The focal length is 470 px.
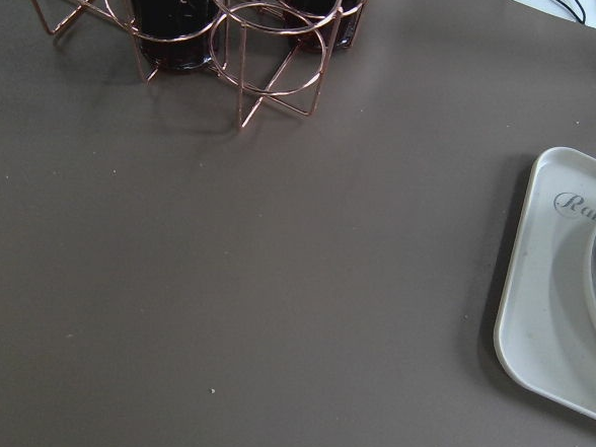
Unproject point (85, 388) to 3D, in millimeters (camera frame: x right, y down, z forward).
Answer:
(-135, 105, 300)

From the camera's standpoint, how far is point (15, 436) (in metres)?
0.284

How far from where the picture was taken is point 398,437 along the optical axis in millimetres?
315

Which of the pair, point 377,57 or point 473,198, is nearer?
point 473,198

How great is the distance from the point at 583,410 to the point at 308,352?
0.650 feet

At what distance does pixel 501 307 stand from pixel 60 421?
309mm

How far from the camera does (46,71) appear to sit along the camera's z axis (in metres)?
0.385

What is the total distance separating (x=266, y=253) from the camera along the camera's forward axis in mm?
352

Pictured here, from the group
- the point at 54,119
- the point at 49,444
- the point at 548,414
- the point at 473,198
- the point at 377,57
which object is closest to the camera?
the point at 49,444

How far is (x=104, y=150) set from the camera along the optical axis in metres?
0.366

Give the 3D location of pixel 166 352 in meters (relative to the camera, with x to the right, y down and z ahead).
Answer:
(-0.088, 0.086, 0.315)

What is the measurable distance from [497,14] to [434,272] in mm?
301

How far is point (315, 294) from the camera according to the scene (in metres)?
0.345

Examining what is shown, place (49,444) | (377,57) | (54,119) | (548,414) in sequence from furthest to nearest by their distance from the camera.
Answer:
(377,57), (54,119), (548,414), (49,444)

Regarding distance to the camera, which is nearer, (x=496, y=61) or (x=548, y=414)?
(x=548, y=414)

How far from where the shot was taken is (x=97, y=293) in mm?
324

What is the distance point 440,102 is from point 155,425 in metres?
0.351

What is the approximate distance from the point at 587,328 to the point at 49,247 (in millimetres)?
406

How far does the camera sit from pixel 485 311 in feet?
1.176

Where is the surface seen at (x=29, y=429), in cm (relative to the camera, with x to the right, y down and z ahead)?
(-16.3, 12.5, 28.7)

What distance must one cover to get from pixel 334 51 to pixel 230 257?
0.727 feet

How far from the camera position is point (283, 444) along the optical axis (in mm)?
303

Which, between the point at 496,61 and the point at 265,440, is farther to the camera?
the point at 496,61
